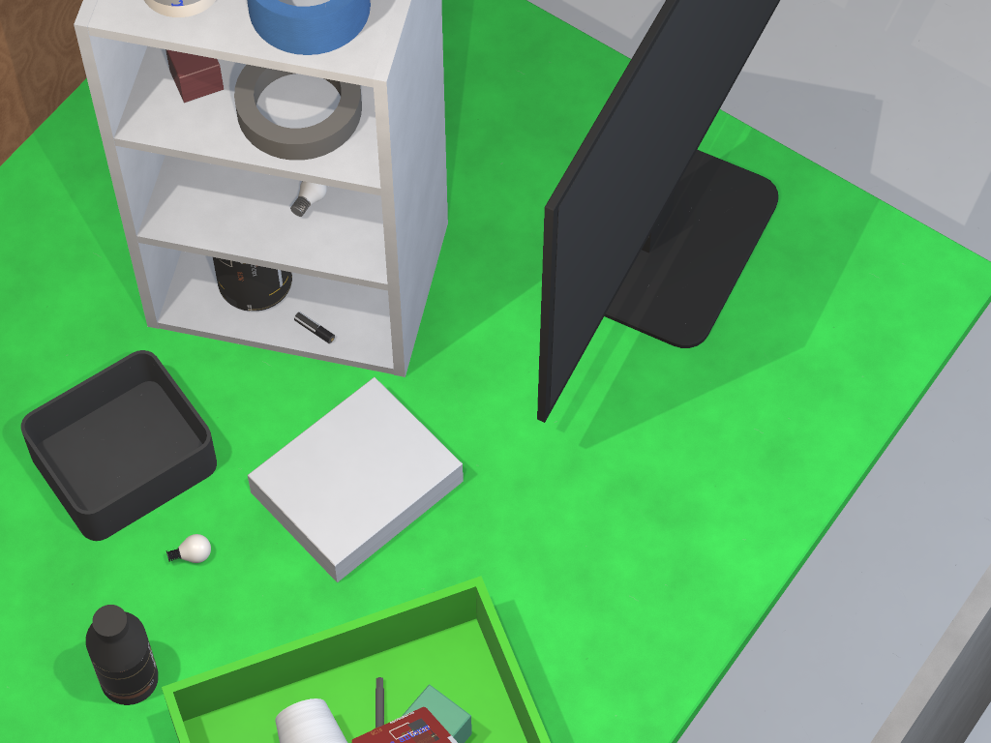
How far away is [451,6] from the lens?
258.0 cm

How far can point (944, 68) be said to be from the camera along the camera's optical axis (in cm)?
334.6

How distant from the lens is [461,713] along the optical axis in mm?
2132

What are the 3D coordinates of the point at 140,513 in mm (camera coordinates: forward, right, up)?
(2274, -334, -134)

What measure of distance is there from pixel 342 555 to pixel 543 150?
1.693 feet

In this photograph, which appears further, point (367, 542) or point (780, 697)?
point (780, 697)

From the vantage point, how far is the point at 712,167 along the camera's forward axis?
2467mm

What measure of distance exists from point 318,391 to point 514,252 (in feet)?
0.815

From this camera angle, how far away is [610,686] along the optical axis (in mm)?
2199

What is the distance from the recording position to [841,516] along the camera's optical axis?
300.7 centimetres

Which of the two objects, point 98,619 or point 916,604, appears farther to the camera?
point 916,604

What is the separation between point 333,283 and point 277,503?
0.856 ft

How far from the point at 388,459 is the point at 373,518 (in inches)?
2.48

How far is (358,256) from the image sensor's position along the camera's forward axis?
222.6cm

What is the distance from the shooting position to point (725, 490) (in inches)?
90.44

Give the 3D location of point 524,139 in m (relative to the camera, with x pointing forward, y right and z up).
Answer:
(2.496, 0.030, 0.240)

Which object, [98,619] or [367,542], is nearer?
[98,619]
